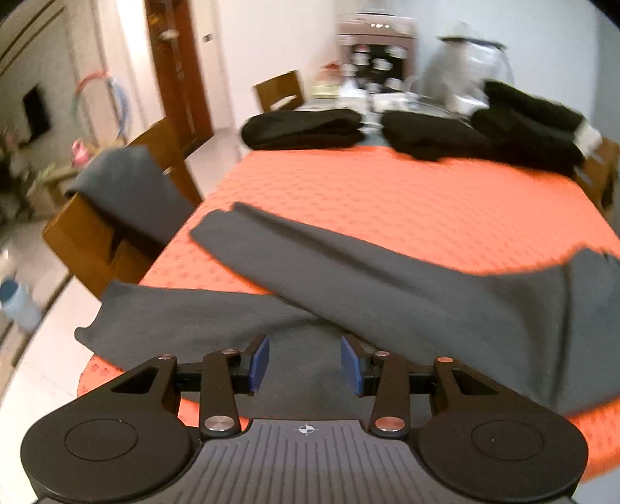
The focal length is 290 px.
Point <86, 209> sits 31 centimeters from the camera.
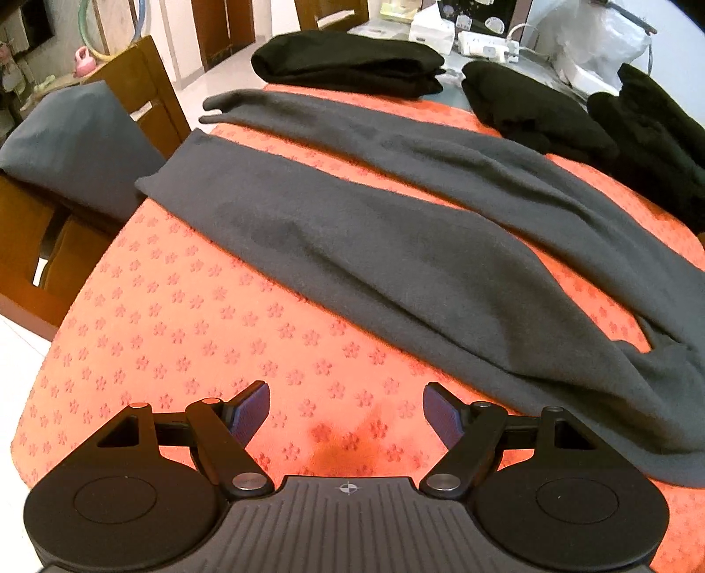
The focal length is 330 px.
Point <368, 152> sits 31 centimeters from the camera.
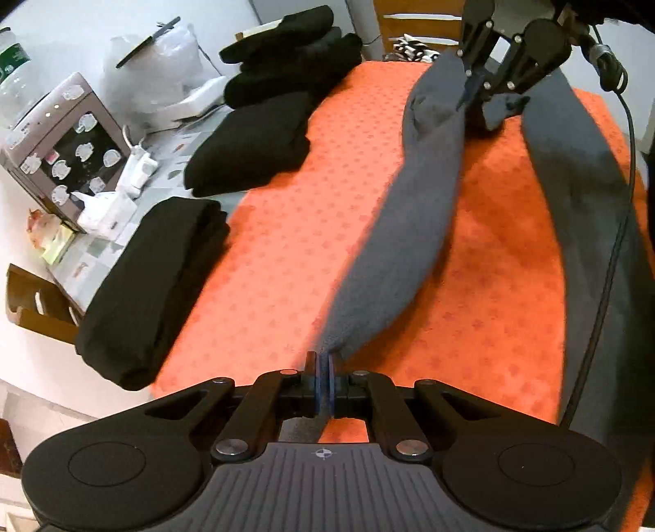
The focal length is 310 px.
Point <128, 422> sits 6 centimeters from the camera.
